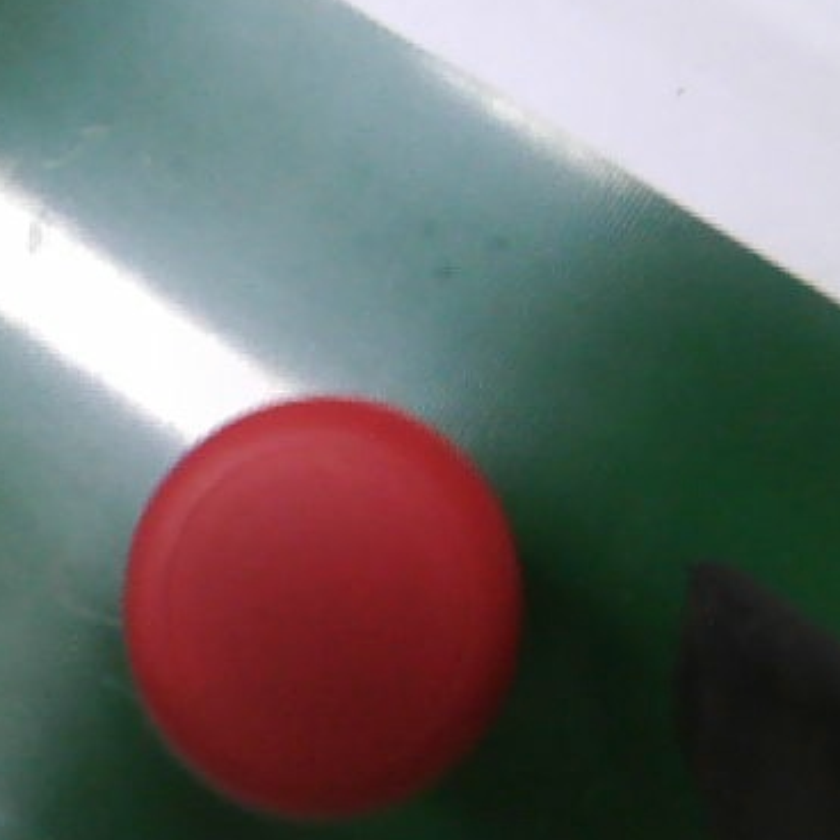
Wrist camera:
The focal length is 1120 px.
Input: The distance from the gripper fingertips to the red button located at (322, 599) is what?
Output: about 0.3 inches
